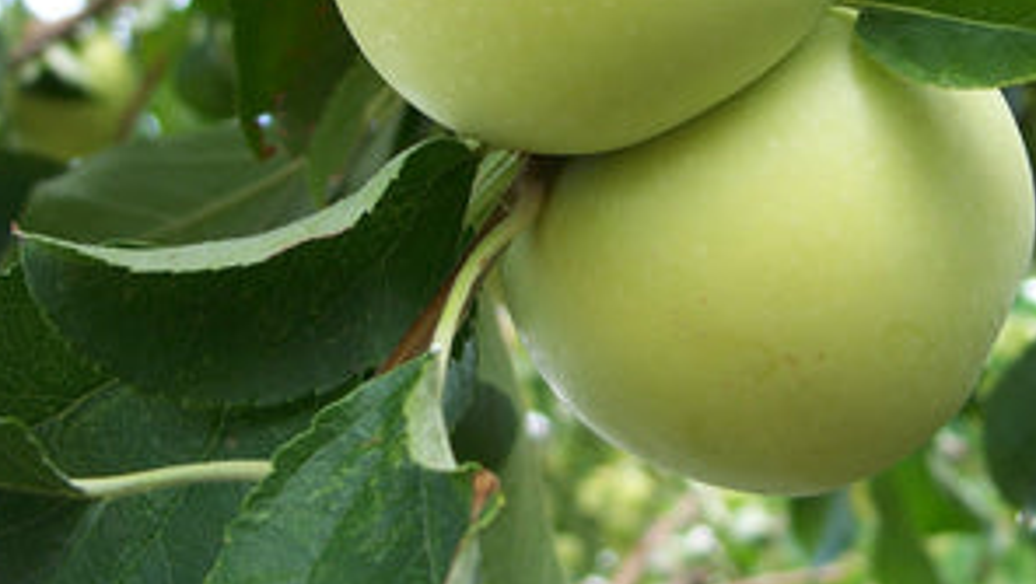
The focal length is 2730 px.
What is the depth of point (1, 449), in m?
0.331
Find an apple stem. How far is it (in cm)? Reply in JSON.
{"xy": [488, 253], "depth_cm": 35.8}
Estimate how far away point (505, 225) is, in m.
0.363
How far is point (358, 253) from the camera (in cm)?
35.2
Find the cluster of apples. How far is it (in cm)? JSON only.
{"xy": [666, 43], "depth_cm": 34.0}
